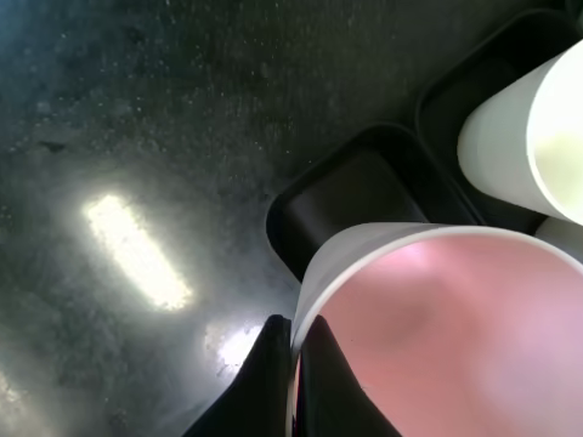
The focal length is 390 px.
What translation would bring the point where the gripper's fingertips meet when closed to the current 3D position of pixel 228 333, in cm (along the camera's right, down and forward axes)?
(-3.3, 3.2, 13.4)

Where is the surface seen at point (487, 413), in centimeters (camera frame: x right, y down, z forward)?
(6.0, 6.0, 12.2)

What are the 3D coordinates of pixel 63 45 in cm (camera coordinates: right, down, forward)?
(-12.7, -9.7, 21.3)

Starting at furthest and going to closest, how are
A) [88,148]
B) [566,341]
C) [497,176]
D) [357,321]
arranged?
[88,148] > [497,176] > [357,321] > [566,341]

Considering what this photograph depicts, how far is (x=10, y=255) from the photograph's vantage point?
216 mm

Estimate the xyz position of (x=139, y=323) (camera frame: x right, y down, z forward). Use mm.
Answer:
(-89, 62, 226)

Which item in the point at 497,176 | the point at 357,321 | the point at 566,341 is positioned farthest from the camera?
the point at 497,176

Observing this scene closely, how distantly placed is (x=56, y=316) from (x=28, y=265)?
0.110ft

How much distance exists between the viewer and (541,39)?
229mm

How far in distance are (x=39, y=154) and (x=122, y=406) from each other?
15.4 centimetres

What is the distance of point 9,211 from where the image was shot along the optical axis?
21.5 centimetres

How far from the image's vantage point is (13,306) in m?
0.218

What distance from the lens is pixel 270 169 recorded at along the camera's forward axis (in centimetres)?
22.7

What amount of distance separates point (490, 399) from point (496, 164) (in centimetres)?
10.9

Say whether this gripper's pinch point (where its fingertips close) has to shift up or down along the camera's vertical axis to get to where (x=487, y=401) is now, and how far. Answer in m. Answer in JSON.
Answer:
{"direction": "down", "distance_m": 0.021}

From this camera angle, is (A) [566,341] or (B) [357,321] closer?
(A) [566,341]

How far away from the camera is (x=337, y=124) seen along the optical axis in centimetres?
22.9

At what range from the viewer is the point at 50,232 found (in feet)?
0.715

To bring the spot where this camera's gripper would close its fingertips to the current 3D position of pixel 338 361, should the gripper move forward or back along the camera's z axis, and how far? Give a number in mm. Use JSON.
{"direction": "back", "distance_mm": 23}

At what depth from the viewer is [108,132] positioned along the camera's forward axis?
0.218 metres

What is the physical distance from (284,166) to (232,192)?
33 millimetres

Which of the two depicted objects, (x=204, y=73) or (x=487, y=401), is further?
(x=204, y=73)

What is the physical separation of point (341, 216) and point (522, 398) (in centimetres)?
13.4

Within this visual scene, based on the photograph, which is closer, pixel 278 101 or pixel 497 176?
pixel 497 176

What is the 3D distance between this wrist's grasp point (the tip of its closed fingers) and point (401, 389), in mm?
65

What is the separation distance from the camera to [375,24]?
0.226 metres
